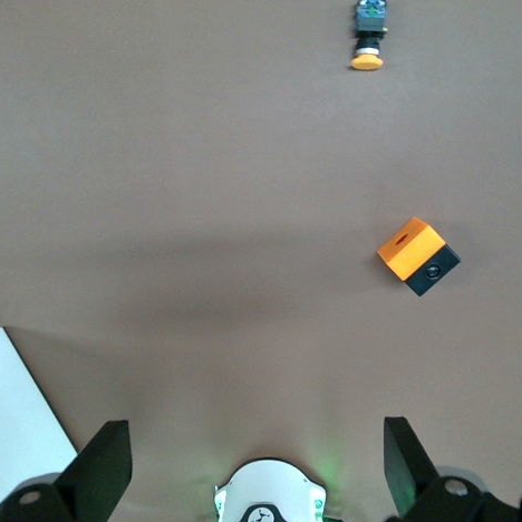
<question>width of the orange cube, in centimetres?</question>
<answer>roughly 7.2 cm</answer>
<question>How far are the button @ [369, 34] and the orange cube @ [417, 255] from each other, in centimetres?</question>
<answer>Best guess: 28.0 cm.</answer>
